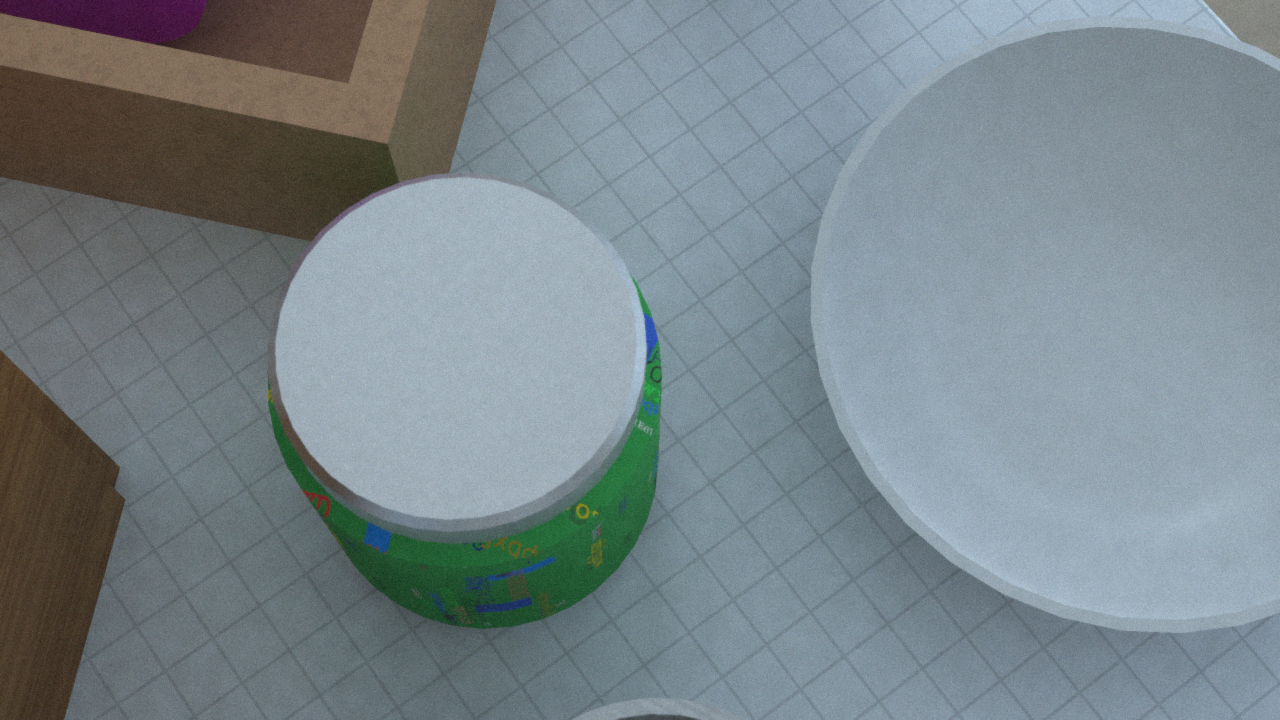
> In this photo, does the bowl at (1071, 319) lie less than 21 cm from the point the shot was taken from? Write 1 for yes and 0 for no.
0
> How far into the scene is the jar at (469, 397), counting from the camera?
37.3 cm
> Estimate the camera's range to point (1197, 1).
51.2 cm
